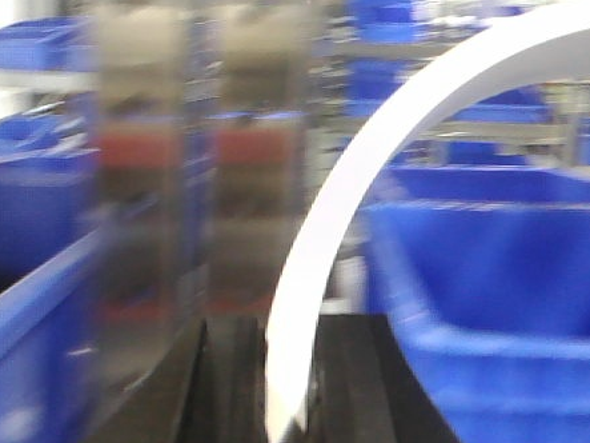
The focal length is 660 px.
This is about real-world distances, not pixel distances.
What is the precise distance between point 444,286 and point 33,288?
0.512 metres

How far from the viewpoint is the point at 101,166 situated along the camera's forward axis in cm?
32.2

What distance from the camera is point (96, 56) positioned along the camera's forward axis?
13.27 inches

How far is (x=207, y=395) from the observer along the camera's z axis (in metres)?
0.095

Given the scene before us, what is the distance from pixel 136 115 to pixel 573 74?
0.242 m

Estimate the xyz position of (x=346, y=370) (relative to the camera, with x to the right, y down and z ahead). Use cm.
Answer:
(0.7, 2.1, 9.6)

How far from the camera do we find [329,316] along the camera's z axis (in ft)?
0.362

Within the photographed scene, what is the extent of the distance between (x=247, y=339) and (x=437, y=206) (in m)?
0.639

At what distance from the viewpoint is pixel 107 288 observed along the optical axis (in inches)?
13.67

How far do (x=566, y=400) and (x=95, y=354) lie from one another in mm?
247

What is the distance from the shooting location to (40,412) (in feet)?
1.155

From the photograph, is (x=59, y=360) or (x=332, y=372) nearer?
(x=332, y=372)

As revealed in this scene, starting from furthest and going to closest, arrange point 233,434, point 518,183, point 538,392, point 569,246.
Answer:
1. point 518,183
2. point 569,246
3. point 538,392
4. point 233,434

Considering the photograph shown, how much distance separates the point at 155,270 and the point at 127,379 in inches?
2.71

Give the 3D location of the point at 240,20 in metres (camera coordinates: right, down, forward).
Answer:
(-0.027, -0.099, 0.313)

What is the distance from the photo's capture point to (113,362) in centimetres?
36.7

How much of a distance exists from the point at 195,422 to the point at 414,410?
29mm

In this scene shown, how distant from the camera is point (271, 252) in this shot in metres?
0.344

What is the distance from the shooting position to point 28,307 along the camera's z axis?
0.298m

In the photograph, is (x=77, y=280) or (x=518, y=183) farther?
(x=518, y=183)

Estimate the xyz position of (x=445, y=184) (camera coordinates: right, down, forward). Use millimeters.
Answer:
(267, -66, 1163)

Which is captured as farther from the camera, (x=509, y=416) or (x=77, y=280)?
(x=77, y=280)

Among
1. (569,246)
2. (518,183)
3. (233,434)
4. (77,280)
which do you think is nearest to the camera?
(233,434)
